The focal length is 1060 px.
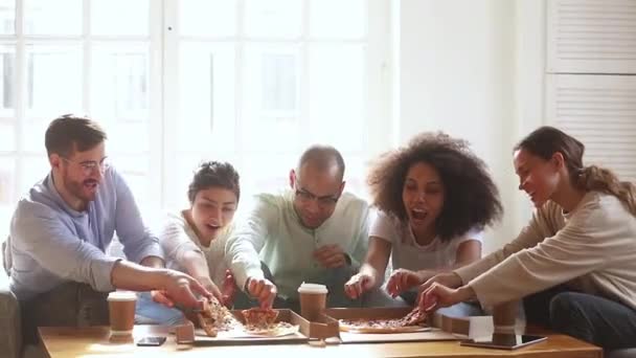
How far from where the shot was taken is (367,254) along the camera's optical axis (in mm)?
3582

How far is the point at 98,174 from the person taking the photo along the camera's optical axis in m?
3.25

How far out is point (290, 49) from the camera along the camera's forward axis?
4.38 m

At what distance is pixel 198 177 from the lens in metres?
3.52

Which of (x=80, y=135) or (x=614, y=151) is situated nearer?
(x=80, y=135)

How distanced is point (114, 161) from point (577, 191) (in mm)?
1938

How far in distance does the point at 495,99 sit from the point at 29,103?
1874 millimetres

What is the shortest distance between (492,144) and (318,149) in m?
0.95

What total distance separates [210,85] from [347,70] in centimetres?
57

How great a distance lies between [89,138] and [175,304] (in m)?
0.63

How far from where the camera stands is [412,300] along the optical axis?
3430 millimetres

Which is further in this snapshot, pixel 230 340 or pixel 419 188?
pixel 419 188

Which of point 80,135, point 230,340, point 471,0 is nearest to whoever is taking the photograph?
point 230,340

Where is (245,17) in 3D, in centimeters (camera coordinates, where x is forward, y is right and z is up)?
(432, -30, 66)

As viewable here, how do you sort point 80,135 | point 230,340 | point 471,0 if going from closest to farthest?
point 230,340
point 80,135
point 471,0

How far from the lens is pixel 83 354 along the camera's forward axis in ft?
8.29

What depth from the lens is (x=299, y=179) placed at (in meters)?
3.56

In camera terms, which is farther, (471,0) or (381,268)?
(471,0)

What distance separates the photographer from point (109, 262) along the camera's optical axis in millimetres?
2988

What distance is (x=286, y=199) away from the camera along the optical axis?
3.74 meters

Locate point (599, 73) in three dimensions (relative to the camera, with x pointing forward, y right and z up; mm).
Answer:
(4273, 1139, 425)

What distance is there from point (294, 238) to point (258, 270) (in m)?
0.49

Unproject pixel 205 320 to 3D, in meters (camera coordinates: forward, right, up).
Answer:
(2.82, -0.30, -0.38)
